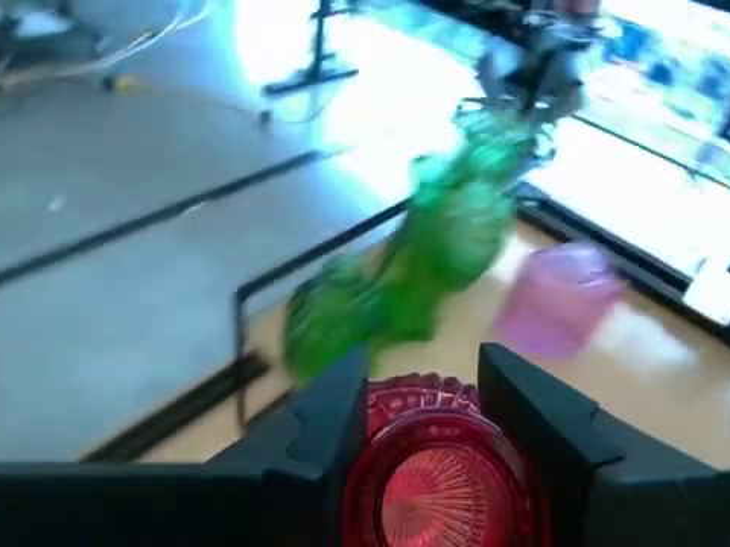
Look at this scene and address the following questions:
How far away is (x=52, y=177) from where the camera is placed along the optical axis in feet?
6.500

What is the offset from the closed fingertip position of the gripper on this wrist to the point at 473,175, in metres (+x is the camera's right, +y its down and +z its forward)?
(0.064, -0.089, 0.236)

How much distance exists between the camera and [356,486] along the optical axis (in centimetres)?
7.4

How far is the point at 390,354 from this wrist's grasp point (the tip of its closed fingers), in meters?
0.236

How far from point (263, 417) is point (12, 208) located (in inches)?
72.76

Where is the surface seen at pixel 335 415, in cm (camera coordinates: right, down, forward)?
(-0.4, 2.1, 7.1)

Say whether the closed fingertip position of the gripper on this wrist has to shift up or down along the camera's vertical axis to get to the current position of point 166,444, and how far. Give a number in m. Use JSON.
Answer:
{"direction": "down", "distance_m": 0.125}

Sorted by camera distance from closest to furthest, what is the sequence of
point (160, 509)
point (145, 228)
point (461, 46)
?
1. point (160, 509)
2. point (145, 228)
3. point (461, 46)

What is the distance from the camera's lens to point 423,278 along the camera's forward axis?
34.3cm

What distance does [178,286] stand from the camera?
166.4 centimetres

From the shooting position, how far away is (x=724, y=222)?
2.688 feet

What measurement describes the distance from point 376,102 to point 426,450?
9.938 feet

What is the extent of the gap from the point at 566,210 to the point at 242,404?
570mm

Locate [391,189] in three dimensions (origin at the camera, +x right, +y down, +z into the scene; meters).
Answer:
(0.126, -0.393, 2.303)

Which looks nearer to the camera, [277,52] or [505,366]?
[505,366]

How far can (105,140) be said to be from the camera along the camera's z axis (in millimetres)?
2213

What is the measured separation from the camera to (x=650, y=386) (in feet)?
1.808

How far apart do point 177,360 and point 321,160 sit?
1269mm

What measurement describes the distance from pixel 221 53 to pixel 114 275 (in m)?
1.965

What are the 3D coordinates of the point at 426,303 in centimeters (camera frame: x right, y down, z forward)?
(4.3, 2.1, 34.2)

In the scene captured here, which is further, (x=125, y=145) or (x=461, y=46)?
(x=461, y=46)

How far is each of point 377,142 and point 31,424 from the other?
1948 millimetres

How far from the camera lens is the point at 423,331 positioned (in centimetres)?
34.9

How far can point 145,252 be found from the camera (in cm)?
175.4

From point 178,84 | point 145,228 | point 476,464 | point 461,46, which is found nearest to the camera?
point 476,464

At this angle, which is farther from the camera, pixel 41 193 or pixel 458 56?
pixel 458 56

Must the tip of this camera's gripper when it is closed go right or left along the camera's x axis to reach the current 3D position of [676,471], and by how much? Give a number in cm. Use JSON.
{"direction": "right", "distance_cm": 2.3}
